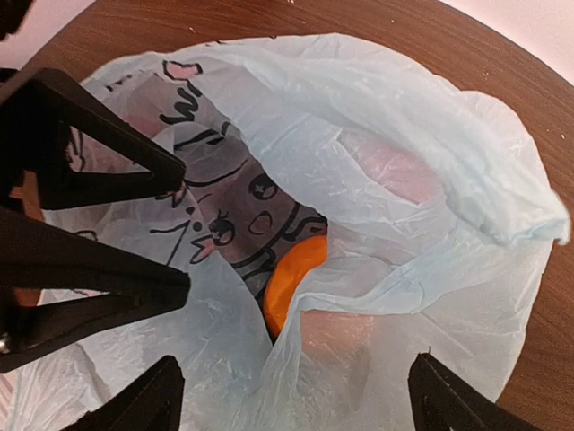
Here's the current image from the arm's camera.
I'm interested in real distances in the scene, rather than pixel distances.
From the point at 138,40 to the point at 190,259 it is 0.330 m.
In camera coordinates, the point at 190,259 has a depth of 0.169 m.
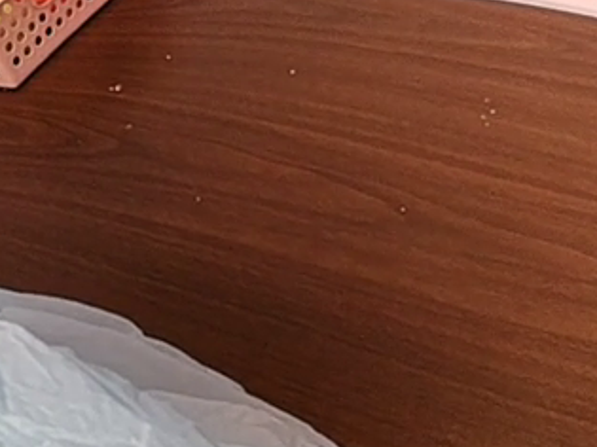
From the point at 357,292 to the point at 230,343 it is 0.069 m.
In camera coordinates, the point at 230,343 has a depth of 0.314 m.
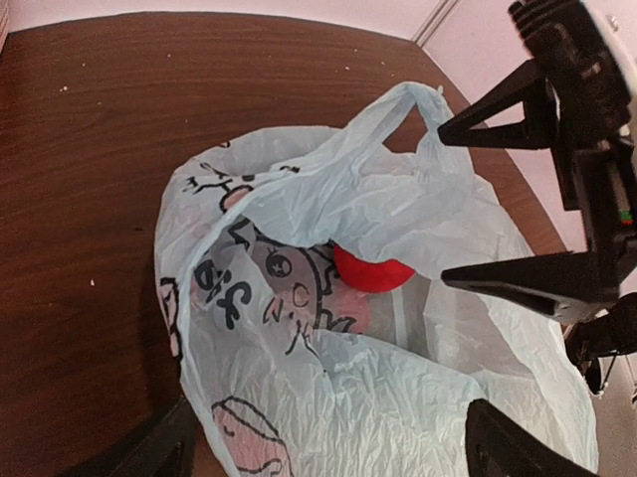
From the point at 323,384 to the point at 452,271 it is 0.098 m.
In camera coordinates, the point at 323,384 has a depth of 0.187 m.
